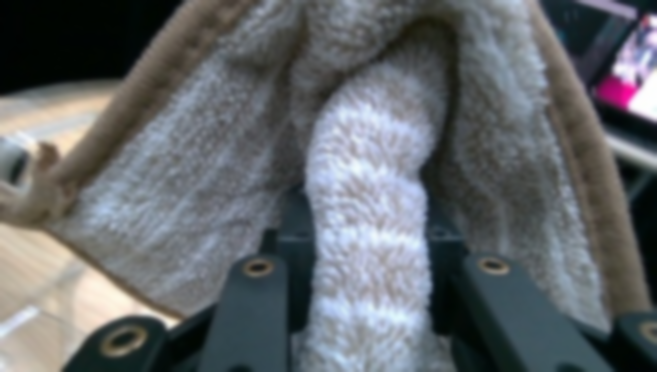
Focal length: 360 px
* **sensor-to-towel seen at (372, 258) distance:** 2.7 inches
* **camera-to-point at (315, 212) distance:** 3.0 inches
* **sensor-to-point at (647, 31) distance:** 54.1 inches
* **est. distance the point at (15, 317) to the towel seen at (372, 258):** 10.9 inches
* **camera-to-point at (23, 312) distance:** 9.2 inches
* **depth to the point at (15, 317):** 9.1 inches
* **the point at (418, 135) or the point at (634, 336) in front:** the point at (634, 336)
